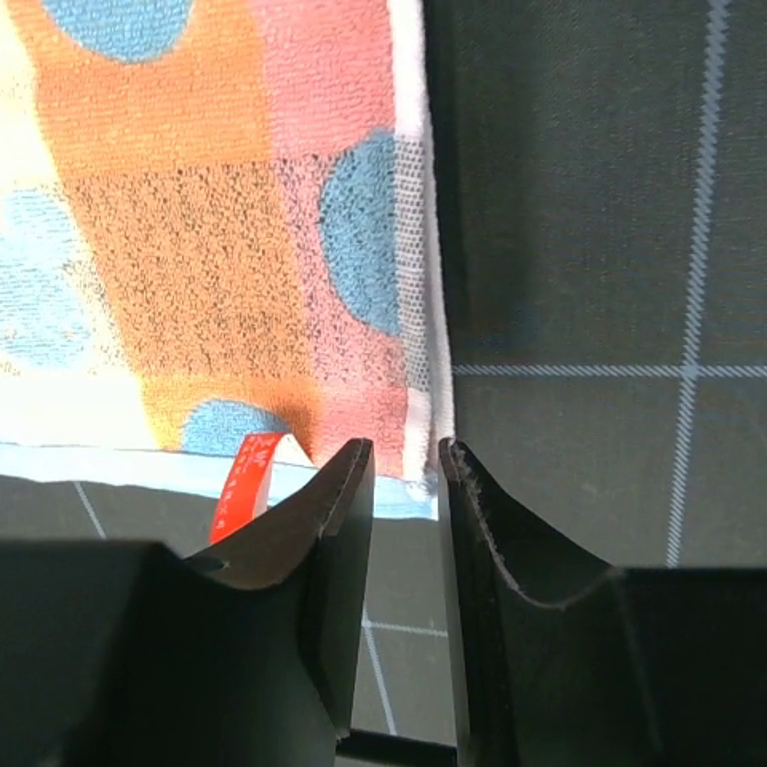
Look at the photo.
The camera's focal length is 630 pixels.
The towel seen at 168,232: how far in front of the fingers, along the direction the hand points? 54 millimetres
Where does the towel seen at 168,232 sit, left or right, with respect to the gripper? left
